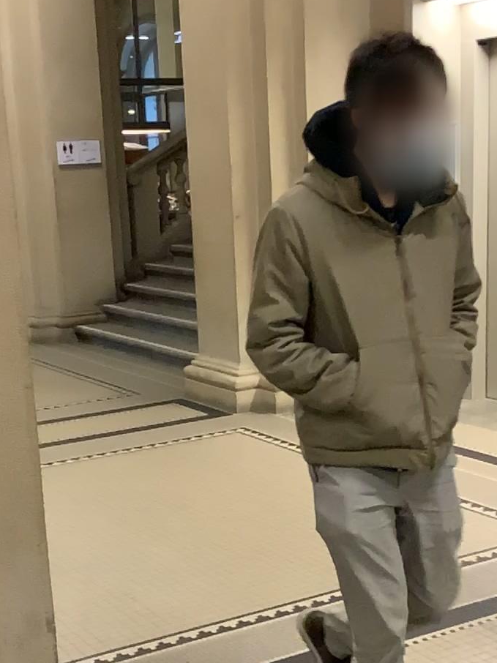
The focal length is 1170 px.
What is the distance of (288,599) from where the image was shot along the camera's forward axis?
428cm

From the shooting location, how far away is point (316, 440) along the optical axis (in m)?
2.61

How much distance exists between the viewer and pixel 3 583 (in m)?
2.49

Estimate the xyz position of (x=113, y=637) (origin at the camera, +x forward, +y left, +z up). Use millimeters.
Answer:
(3907, 463, -1046)

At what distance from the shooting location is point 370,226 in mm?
2575

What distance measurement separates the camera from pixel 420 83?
8.11 ft

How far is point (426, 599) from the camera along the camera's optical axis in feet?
9.22

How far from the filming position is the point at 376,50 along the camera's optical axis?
8.38 ft

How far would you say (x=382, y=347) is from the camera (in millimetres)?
2559

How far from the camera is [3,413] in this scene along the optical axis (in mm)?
2451
